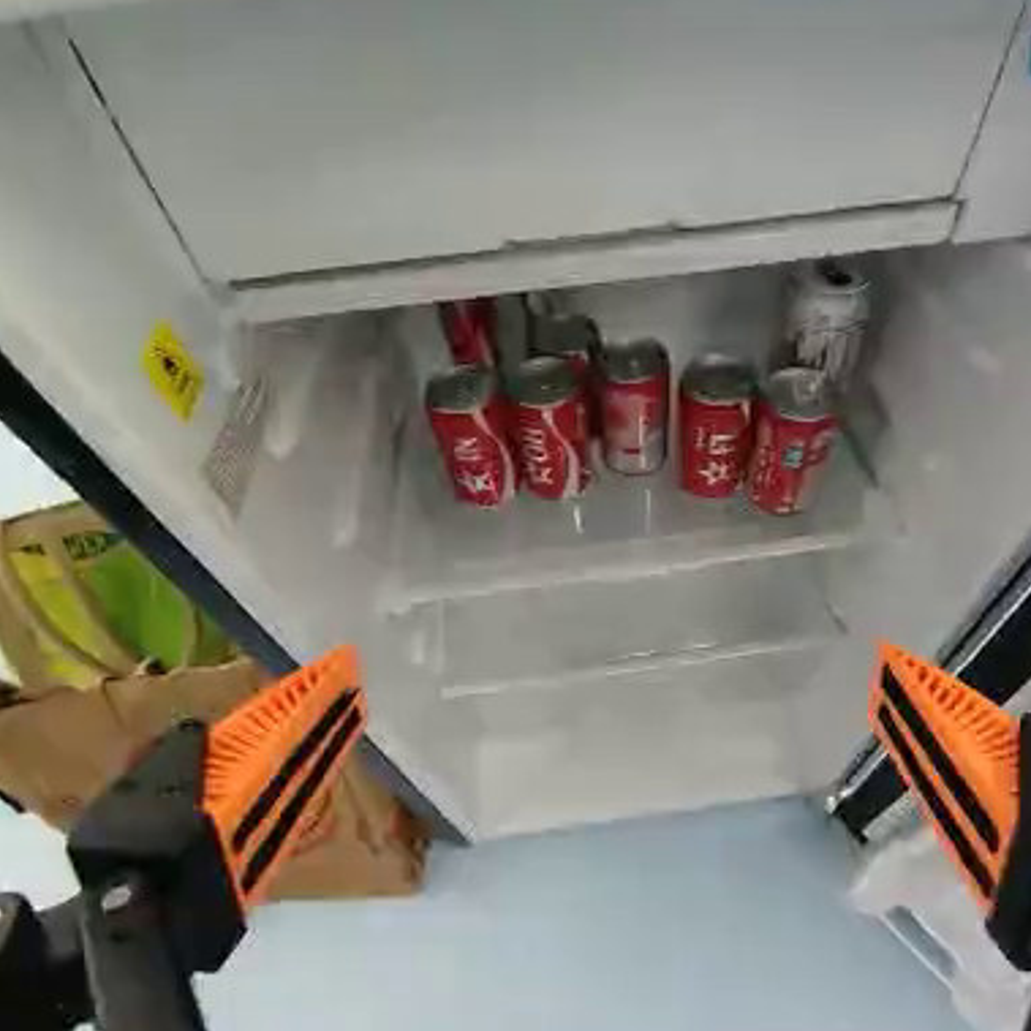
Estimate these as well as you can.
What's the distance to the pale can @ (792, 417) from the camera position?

43.4cm

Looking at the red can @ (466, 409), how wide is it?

4.9cm

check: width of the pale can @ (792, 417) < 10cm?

yes

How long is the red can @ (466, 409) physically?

11.0cm

